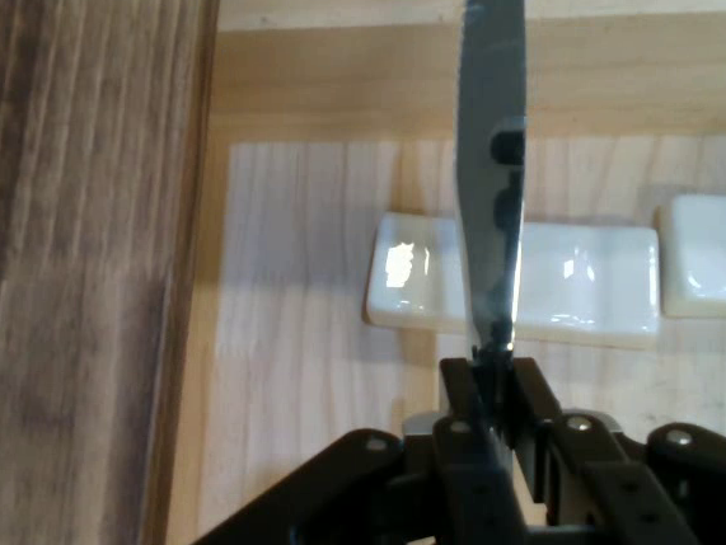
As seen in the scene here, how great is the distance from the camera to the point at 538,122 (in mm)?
320

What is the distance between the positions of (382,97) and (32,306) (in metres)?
0.158

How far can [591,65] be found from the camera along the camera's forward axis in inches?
11.08

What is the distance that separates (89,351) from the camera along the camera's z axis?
8.13 inches

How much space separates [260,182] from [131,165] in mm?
120

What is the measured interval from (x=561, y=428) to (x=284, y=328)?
0.624 feet

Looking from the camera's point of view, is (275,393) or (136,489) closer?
(136,489)

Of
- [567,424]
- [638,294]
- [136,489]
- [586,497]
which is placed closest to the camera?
[586,497]

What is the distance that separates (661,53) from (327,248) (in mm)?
146

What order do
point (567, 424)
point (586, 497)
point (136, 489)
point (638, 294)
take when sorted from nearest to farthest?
point (586, 497)
point (567, 424)
point (136, 489)
point (638, 294)

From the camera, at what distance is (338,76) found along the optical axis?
295 mm

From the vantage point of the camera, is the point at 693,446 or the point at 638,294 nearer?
the point at 693,446

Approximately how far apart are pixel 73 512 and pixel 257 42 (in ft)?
0.557

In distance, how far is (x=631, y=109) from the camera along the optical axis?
1.008 ft

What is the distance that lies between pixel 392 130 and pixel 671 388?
15.1 cm

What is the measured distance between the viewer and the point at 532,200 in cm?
32.4

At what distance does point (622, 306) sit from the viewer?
28.1 cm

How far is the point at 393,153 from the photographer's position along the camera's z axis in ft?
1.091

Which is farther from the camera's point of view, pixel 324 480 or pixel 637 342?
pixel 637 342

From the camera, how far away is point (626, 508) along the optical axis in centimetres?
10.5

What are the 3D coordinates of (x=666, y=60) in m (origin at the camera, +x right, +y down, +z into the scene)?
(0.107, -0.075, 0.276)

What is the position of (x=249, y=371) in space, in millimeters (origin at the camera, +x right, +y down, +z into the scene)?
(-46, 41, 313)

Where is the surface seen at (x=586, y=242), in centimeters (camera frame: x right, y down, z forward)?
(8.4, -1.2, 29.2)
